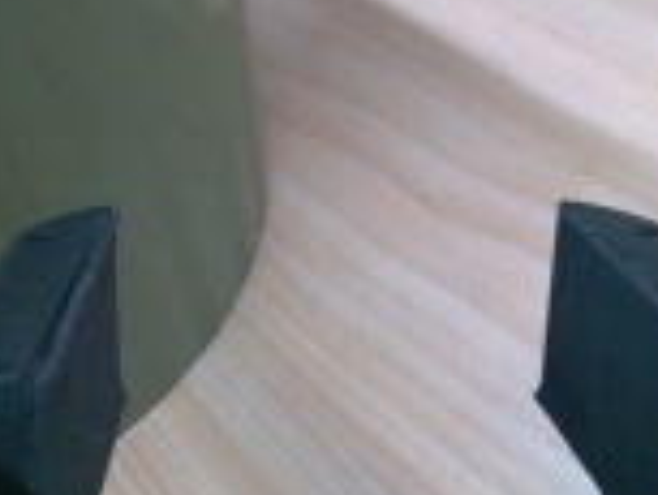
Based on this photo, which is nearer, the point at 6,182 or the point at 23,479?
the point at 23,479

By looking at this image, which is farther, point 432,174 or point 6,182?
point 432,174

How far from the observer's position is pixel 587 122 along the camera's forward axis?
23.0cm

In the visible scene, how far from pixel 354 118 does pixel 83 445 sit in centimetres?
16.8

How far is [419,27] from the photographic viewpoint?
0.258 m

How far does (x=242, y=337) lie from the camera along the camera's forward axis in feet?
0.678

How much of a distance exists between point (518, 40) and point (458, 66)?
1.8 cm

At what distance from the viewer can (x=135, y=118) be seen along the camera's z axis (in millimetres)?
147

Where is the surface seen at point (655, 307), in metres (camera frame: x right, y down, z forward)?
(0.028, 0.005, 0.084)

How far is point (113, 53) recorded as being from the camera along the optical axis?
0.129m

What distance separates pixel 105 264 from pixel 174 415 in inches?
4.39

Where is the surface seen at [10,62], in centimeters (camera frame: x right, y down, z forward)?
(-3.8, -2.2, 10.7)

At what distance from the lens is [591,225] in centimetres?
9.8

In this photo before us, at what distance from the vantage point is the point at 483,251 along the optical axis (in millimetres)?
212

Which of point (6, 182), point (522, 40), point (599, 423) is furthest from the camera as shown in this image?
point (522, 40)

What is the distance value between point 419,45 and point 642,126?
2.47 inches

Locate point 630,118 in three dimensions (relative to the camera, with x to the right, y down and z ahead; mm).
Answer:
(72, -31, 229)

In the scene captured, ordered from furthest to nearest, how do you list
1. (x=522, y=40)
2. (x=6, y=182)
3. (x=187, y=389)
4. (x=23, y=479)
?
1. (x=522, y=40)
2. (x=187, y=389)
3. (x=6, y=182)
4. (x=23, y=479)

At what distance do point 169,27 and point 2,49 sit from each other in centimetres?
4.5

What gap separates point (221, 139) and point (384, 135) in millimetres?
65

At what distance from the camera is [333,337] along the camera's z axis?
0.668 ft

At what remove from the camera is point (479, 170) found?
0.739ft

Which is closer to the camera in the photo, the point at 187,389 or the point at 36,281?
the point at 36,281
